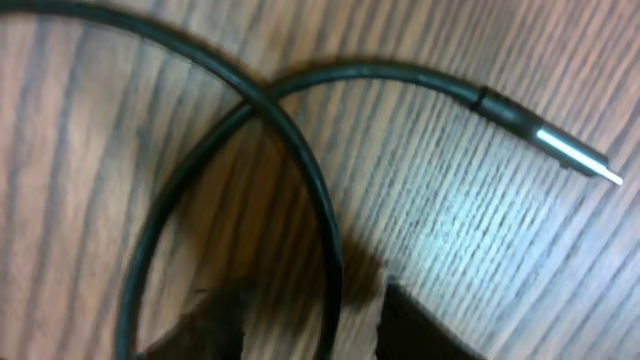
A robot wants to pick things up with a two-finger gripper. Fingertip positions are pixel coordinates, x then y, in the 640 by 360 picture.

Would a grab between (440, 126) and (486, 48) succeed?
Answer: No

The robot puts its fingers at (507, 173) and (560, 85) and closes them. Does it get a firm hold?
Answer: Yes

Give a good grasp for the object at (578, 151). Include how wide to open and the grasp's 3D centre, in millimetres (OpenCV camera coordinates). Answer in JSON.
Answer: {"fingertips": [[515, 186], [581, 89]], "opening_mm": 30, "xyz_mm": [63, -11, 88]}

